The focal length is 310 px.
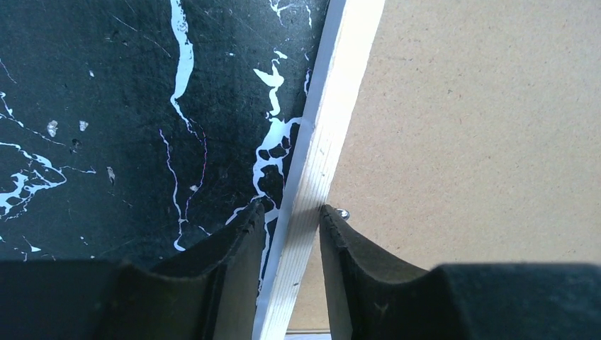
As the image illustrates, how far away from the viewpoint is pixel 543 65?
6.14 inches

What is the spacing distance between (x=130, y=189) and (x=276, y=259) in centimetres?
8.0

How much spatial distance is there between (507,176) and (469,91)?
0.065 m

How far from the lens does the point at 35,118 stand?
0.406 feet

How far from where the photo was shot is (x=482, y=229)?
0.631ft

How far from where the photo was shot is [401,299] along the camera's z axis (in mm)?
44

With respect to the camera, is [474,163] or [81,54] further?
[474,163]

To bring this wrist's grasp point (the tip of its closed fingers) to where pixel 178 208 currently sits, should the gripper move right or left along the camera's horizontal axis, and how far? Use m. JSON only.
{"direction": "left", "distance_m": 0.056}

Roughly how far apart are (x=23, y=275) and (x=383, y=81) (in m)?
0.139

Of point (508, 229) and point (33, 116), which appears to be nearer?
point (33, 116)

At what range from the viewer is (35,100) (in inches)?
4.77

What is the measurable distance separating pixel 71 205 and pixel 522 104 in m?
0.235

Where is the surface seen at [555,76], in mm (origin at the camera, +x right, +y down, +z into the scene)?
(138, -51, 160)

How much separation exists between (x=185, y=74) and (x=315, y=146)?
2.51 inches

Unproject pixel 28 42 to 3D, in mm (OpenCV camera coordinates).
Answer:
(-99, -49, 113)

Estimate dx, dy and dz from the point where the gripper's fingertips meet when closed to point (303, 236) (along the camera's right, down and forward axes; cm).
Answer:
(0.7, 1.5, 1.0)

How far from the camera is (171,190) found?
0.488 feet

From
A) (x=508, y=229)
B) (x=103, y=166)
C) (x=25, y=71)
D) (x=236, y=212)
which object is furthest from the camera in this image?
(x=508, y=229)

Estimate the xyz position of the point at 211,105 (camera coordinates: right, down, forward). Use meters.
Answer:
(-0.037, -0.030, 0.135)

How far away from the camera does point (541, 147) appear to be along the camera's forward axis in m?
0.177

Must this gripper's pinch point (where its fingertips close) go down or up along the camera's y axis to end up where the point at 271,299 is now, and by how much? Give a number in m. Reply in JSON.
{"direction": "down", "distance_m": 0.053}

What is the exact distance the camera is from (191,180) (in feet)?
0.487

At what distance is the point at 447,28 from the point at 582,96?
0.099 metres

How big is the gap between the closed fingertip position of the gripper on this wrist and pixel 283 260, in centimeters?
3.1

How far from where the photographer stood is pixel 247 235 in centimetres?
10.1

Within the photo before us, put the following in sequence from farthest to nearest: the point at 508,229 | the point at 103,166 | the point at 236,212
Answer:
the point at 508,229, the point at 236,212, the point at 103,166
